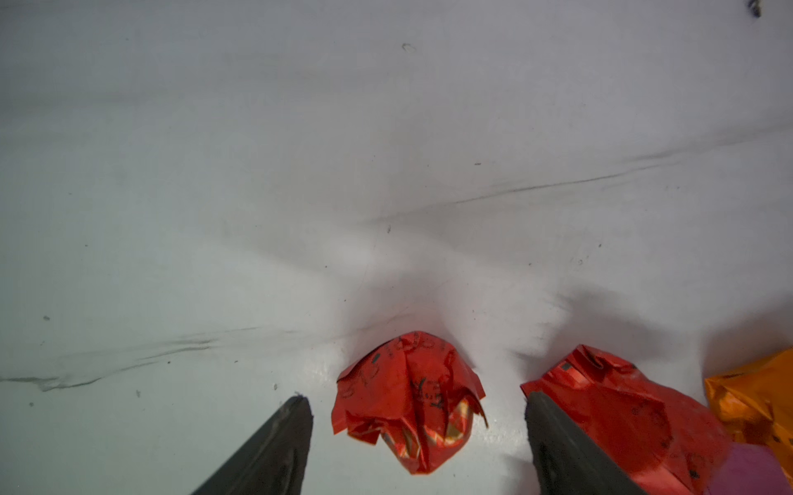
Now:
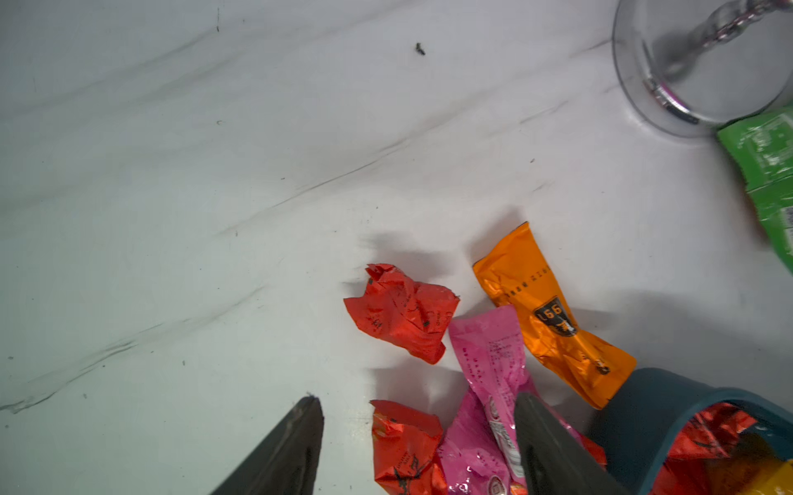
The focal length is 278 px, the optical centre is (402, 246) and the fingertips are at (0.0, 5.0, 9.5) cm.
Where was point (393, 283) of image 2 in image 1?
[637, 398]
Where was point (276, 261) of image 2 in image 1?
[434, 286]
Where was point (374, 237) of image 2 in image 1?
[577, 296]
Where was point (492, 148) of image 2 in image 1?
out of view
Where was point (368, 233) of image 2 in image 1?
[573, 284]
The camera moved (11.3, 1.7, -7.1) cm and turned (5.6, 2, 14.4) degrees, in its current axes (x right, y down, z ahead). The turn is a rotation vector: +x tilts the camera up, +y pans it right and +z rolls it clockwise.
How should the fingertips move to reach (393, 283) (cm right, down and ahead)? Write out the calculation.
Match in image 1: (637, 398)
Lens distortion: small
Corrected for the turn = (637, 398) rotated by (-5.6, -2, -14.4) degrees = (666, 365)
Disparity in x = 666 − 393 = 273 px
Pixels from centre = 666 − 402 = 264 px
Depth = (focal length × move right − pixels from centre × move ahead) / disparity = (278 × 11.3 − 264 × (-7.1)) / 273 = (3141.4 − (-1874.4)) / 273 = 5015.8 / 273 = 18.4 cm
Right of the camera = (x − centre x) × depth / focal length = (393 − 402) × 18.4 / 278 = -0.6 cm
Down from the camera = (y − centre y) × depth / focal length = (283 − 246) × 18.4 / 278 = 2.4 cm
From the fingertips = (right, down, depth) − fingertips = (-0.6, 2.4, 18.4) − (0.0, 5.0, 9.5) = (-0.6, -2.6, 8.9) cm
Is that point where the fingertips would close? no
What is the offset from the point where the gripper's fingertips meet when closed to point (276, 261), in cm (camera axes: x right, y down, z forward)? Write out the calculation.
Match in image 1: (434, 286)
Lens distortion: small
Corrected for the turn = (434, 286) rotated by (-5.6, -2, -14.4) degrees = (437, 306)
Disparity in x = 437 − 276 = 161 px
Pixels from centre = 437 − 402 = 35 px
Depth = (focal length × move right − pixels from centre × move ahead) / disparity = (278 × 11.3 − 35 × (-7.1)) / 161 = (3141.4 − (-248.5)) / 161 = 3389.9 / 161 = 21.1 cm
Right of the camera = (x − centre x) × depth / focal length = (276 − 402) × 21.1 / 278 = -9.6 cm
Down from the camera = (y − centre y) × depth / focal length = (261 − 246) × 21.1 / 278 = 1.1 cm
From the fingertips = (right, down, depth) − fingertips = (-9.6, 1.1, 21.1) − (0.0, 5.0, 9.5) = (-9.6, -3.9, 11.6) cm
Is that point where the fingertips would close? no
